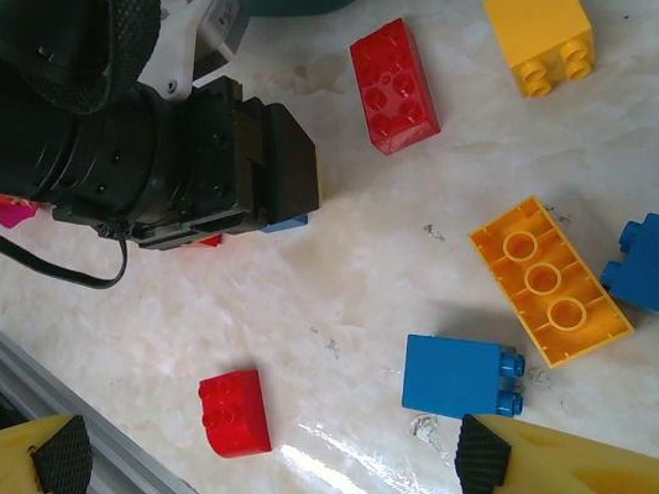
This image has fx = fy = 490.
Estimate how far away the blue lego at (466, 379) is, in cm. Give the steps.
Actual span ≈ 4.4 cm
Edges: (404, 373), (513, 384)
Apparent span = √((513 − 404)² + (384 − 373)²) = 110 px
Depth = focal length × actual span / apparent span = 490 × 4.4 / 110 = 19.6 cm
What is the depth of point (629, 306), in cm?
19.3
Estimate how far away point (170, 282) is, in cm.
35.5
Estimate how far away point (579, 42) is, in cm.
19.5
